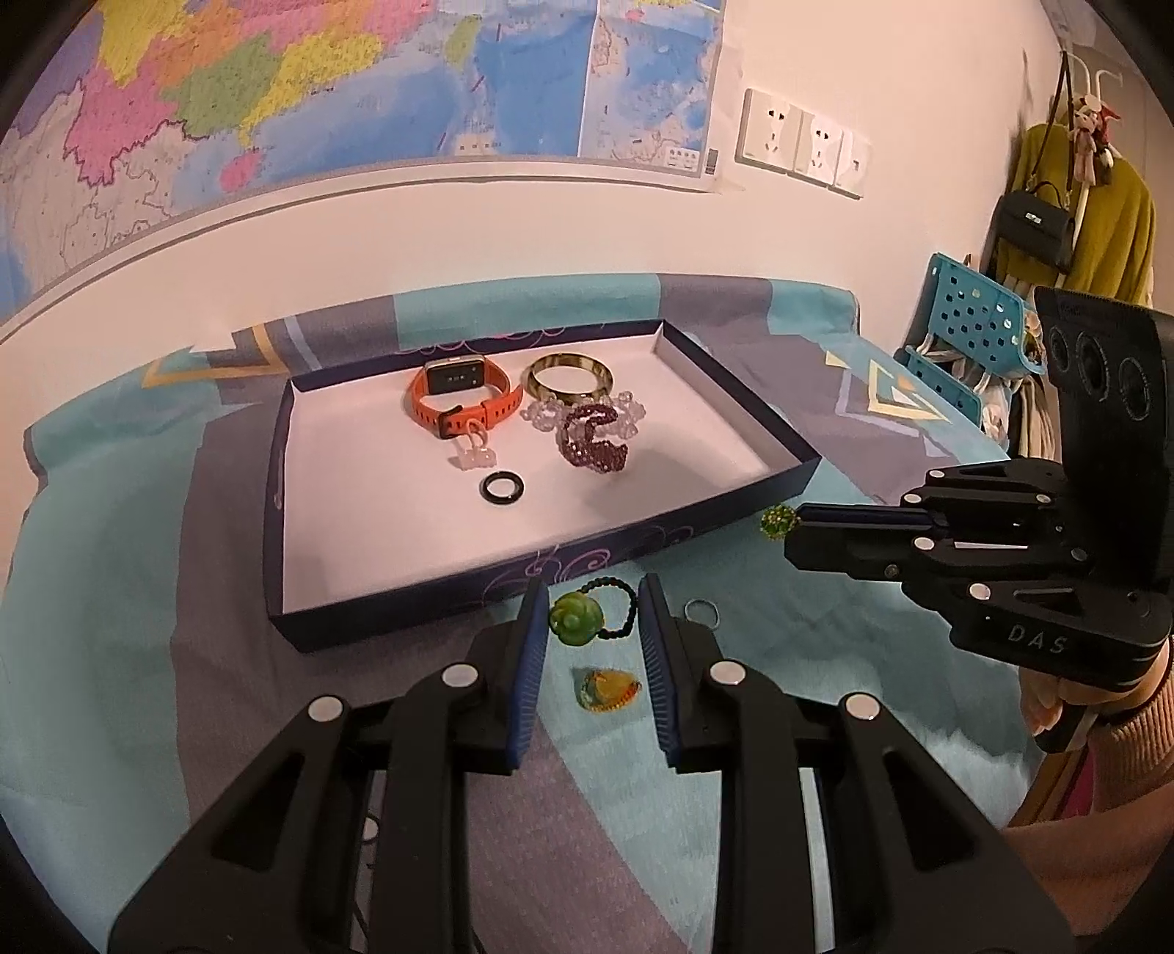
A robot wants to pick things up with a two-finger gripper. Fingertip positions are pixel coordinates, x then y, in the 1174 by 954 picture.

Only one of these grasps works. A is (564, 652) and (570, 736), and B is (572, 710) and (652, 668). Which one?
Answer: B

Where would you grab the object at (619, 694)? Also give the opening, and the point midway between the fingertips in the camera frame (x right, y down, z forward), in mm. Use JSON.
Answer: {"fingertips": [[585, 717], [641, 664]], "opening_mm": 34, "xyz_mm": [10, 87, 167]}

